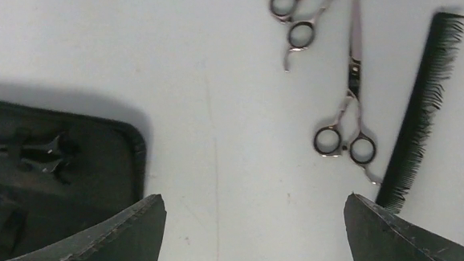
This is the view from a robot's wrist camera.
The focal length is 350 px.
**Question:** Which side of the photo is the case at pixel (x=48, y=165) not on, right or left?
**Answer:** Right

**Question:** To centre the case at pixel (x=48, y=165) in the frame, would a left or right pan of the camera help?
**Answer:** Left

